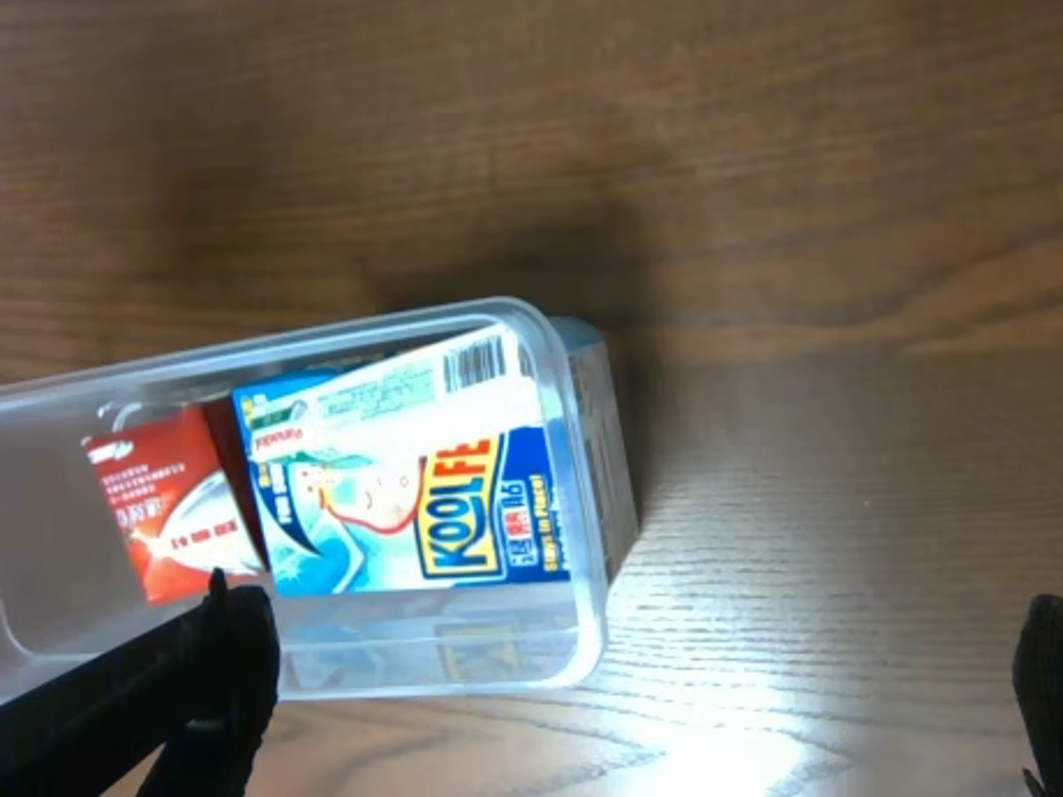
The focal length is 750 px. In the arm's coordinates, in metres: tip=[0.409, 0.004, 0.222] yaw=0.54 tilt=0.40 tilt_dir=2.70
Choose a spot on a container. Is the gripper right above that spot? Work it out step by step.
Container: pixel (28, 592)
Where the gripper would land: (771, 407)
Error right in the picture ~ -0.348 m
Error up in the picture ~ -0.094 m
Picture right, in the arm's axes = (cos(yaw), sin(yaw)) = (cos(0.54), sin(0.54)) = (0.858, 0.514)
Picture up, in the arm's axes = (-sin(yaw), cos(yaw)) = (-0.514, 0.858)
Move = error right * picture right + error up * picture up = -0.348 * (0.858, 0.514) + (-0.094) * (-0.514, 0.858) = (-0.250, -0.260) m
Target = tip + move = (0.409, 0.004) + (-0.250, -0.260) = (0.159, -0.256) m
Distance to move = sqrt((-0.250)**2 + (-0.260)**2) = 0.361 m
Lined up (within 0.02 m)? 0.361 >= 0.02, so no
